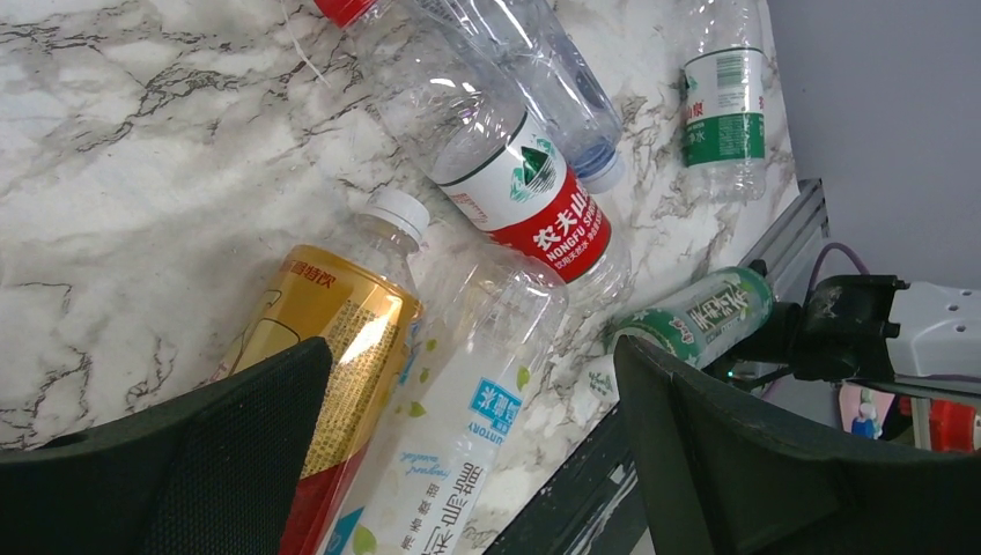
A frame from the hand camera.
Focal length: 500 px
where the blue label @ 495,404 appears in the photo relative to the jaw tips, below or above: below
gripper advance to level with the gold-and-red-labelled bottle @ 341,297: 3.8 cm
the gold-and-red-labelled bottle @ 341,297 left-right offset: left 5.1 cm
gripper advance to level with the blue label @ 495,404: 2.9 cm
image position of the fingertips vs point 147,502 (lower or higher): higher
